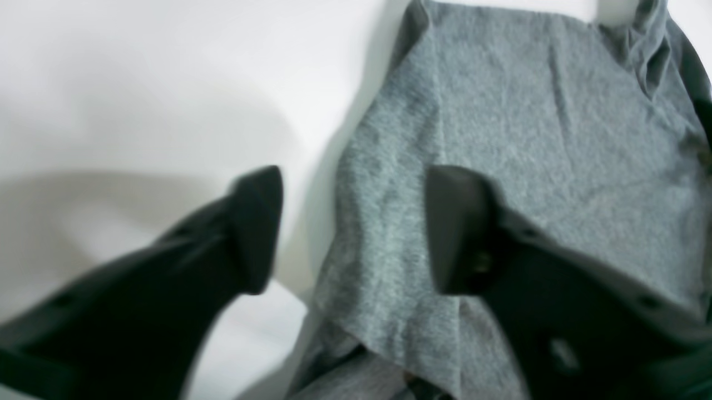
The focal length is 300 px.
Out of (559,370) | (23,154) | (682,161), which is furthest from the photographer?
(682,161)

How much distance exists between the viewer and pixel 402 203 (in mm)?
175

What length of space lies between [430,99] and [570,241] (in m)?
0.155

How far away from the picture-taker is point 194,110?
141 mm

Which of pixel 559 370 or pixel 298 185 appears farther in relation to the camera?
pixel 298 185

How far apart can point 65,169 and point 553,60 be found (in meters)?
0.312

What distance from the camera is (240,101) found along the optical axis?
0.488 ft

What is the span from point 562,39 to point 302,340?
29.3 cm

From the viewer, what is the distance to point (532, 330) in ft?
0.234

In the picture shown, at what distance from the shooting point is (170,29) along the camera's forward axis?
14.0 centimetres

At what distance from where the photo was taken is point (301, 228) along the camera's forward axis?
15.7 cm

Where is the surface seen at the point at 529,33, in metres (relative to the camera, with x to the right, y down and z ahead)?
(0.128, -0.130, 0.229)

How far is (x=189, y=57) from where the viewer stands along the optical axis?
142 millimetres

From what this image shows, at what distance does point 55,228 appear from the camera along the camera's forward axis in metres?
0.119

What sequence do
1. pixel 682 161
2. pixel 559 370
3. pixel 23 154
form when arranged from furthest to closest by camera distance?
pixel 682 161
pixel 23 154
pixel 559 370

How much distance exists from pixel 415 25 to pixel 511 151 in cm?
10.7

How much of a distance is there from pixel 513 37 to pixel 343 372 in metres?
0.251

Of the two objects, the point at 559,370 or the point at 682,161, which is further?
the point at 682,161

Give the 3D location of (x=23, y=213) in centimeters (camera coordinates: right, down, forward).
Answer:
(-13.3, 0.4, 11.6)

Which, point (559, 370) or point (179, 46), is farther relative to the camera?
point (179, 46)

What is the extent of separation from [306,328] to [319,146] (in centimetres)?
9.5

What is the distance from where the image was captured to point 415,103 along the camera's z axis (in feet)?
0.594

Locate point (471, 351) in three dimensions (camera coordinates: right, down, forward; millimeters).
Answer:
(58, 79, 161)
